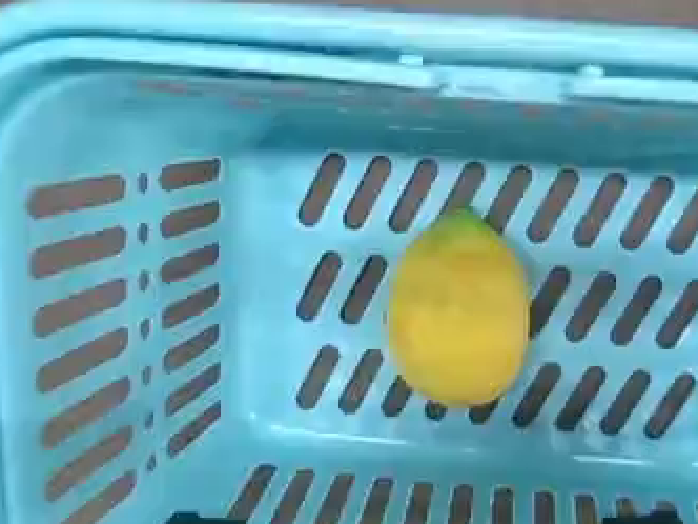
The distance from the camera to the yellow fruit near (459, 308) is 0.334m.
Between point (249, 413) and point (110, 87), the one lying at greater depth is point (249, 413).
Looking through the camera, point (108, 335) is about 0.311m away.
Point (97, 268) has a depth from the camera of 0.299m.
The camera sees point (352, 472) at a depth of 0.398m.
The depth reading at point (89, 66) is 0.224m.
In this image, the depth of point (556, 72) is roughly 0.197m.
